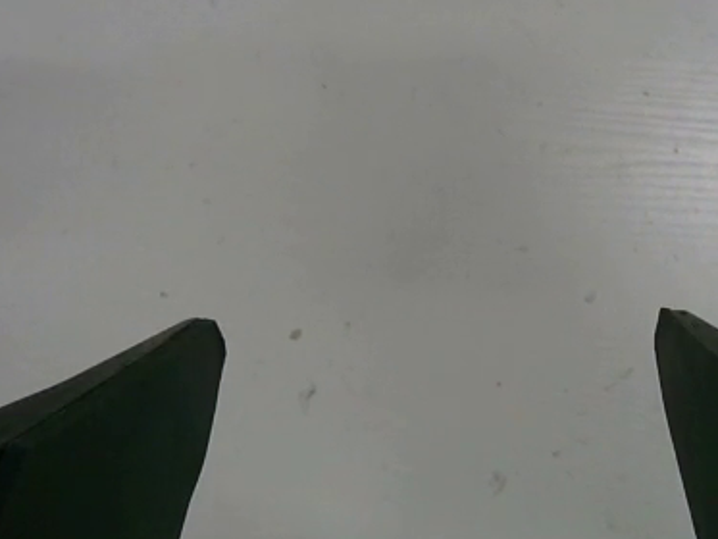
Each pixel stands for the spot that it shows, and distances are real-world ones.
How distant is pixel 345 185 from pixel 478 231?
0.065 m

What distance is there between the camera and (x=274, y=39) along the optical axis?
36.6cm

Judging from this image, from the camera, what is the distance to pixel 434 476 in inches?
12.40

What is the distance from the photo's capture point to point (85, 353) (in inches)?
14.92

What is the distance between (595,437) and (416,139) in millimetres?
147

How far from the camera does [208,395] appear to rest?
5.85 inches

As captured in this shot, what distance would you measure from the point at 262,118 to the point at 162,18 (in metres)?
0.081

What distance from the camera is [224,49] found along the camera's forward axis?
375 millimetres

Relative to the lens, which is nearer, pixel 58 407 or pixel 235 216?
pixel 58 407

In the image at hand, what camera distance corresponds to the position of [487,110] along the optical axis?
326 mm

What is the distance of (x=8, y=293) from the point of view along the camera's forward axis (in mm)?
398

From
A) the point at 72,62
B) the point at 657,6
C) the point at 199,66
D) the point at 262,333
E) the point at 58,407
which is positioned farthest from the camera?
the point at 72,62

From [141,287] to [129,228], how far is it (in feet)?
0.099

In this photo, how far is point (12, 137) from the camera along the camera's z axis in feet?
1.348

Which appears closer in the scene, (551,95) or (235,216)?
(551,95)

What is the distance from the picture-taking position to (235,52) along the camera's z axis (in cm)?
37.3

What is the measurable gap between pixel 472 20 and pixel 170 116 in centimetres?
15.3

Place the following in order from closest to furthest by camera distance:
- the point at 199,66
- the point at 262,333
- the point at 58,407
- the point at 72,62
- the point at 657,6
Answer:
the point at 58,407, the point at 657,6, the point at 262,333, the point at 199,66, the point at 72,62

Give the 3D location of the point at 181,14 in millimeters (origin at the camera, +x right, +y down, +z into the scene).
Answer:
(-87, -127, 386)

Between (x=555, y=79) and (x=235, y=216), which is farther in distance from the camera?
(x=235, y=216)

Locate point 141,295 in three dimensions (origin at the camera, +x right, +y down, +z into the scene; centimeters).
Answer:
(-10.0, 1.2, 37.3)

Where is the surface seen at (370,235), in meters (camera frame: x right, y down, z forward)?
(0.006, -0.015, 0.337)

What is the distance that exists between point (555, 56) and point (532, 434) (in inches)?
6.29
